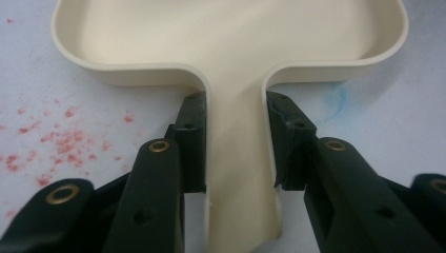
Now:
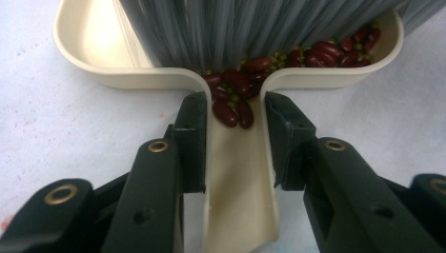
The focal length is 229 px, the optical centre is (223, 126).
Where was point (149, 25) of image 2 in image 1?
out of view
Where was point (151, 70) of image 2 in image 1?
moved
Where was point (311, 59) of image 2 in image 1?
moved
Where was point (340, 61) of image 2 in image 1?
moved
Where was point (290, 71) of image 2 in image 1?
moved
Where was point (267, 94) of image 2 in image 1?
on the gripper
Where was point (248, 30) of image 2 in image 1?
out of view
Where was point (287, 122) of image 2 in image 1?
on the gripper
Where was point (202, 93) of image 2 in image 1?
on the gripper
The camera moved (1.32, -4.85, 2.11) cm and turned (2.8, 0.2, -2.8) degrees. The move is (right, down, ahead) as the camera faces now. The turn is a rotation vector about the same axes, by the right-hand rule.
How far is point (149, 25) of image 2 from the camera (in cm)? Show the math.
Match in image 1: out of view, so can't triangulate
Depth by eye ≈ 8.3 cm
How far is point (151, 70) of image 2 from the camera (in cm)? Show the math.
Match in image 1: it moved, so can't triangulate
Depth by eye ≈ 9.3 cm
